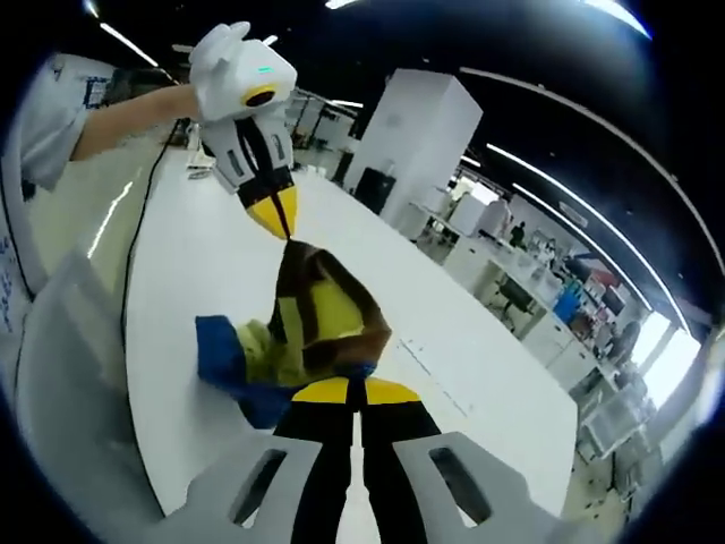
Which one's nearer, the spot at (x=301, y=204) or the spot at (x=454, y=338)? Return JSON. -> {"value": "spot at (x=454, y=338)"}
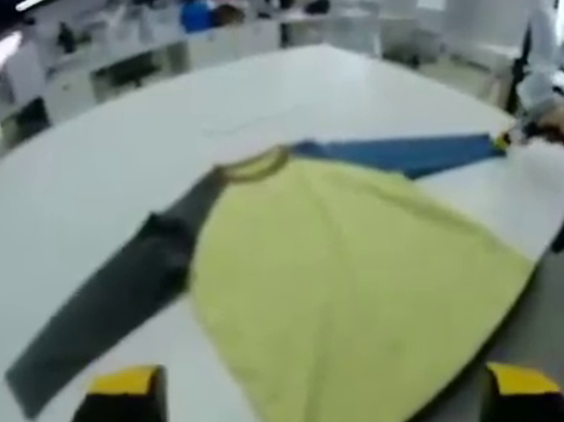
Which one's nearer, the spot at (x=448, y=289) or the spot at (x=415, y=31)? Return JSON. -> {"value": "spot at (x=448, y=289)"}
